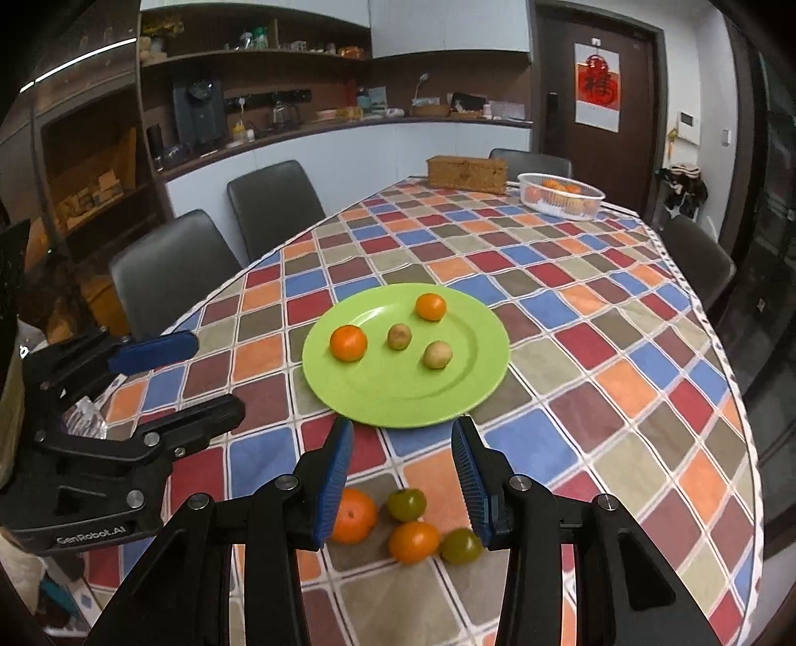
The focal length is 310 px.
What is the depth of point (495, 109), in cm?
152.1
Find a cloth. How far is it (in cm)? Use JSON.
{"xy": [622, 378], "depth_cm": 28.3}
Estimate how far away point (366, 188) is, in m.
1.61
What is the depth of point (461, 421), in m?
0.12
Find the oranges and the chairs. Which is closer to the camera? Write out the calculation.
Oranges: pixel (348, 343), depth ≈ 30.6 cm
Chairs: pixel (274, 204), depth ≈ 98.5 cm
Depths: 30.6 < 98.5
Answer: oranges
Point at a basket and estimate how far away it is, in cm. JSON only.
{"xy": [561, 195], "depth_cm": 63.4}
